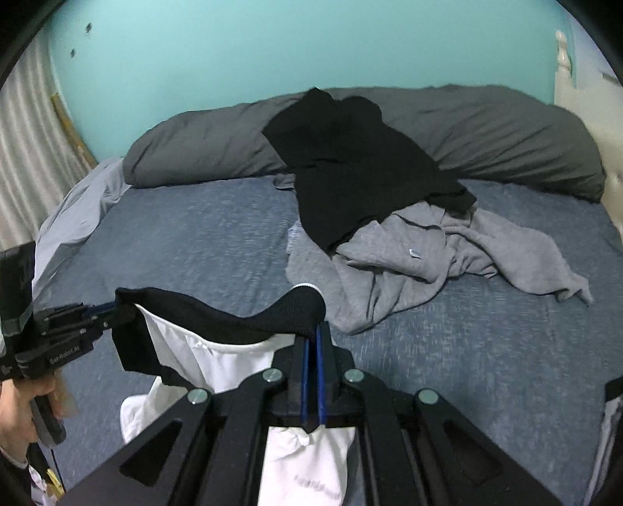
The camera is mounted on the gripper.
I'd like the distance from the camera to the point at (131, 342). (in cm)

19.0 cm

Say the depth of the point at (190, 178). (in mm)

686 mm

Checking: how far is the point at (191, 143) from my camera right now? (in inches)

25.6 in

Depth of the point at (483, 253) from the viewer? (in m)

0.320 m

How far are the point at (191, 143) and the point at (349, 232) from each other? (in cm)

64.5 cm

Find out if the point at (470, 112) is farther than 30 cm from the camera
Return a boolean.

True

